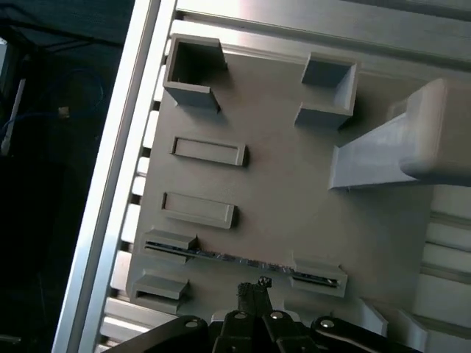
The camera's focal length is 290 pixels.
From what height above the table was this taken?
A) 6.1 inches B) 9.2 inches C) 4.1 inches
B
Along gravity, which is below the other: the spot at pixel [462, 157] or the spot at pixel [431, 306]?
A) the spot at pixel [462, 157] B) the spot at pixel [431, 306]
B
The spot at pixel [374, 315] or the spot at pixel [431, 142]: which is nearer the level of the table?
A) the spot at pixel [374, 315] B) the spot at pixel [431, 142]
A
